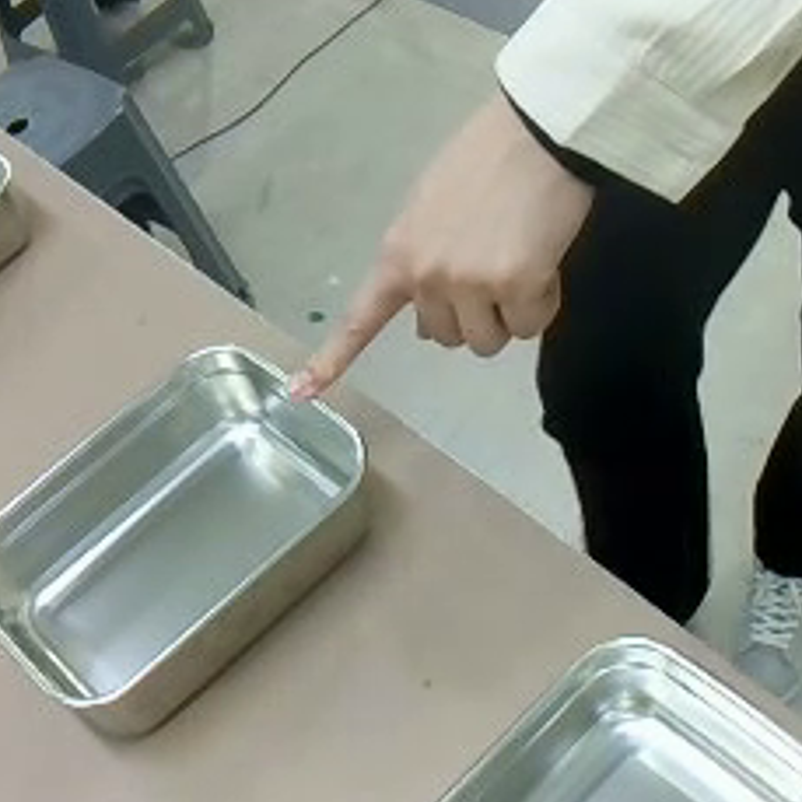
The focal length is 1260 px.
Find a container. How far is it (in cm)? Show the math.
Position in the image: (173, 537)
Opposite edges: (26, 665), (319, 404)
Span in the image = sqrt((319 - 26)**2 + (665 - 404)**2) = 392 px
Actual span ~ 19.1 cm
Depth = focal length * actual span / span in the image = 1260 * 19.1 / 392 = 61.4 cm
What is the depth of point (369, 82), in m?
2.243
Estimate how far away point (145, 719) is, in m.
0.558
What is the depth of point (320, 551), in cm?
57.9
